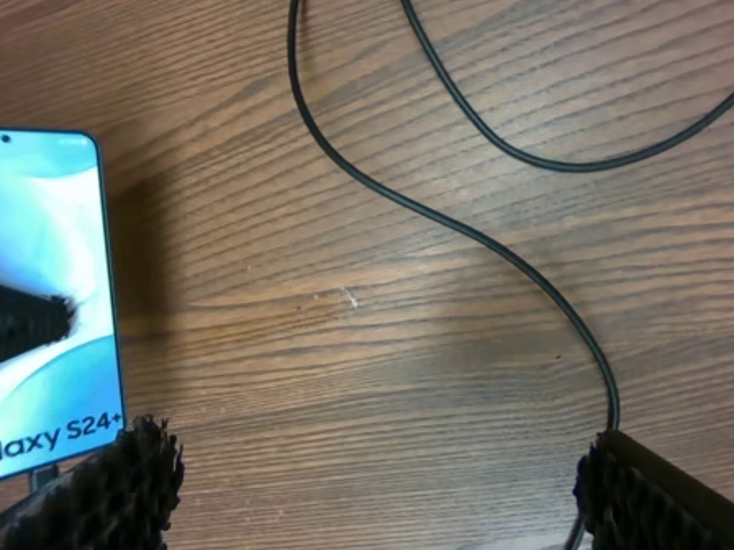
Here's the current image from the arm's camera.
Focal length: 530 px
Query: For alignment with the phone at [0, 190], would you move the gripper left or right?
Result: Left.
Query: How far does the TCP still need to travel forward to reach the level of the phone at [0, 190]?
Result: Approx. 15.1 cm.
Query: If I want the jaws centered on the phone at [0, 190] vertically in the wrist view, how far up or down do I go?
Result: 0.3 cm up.
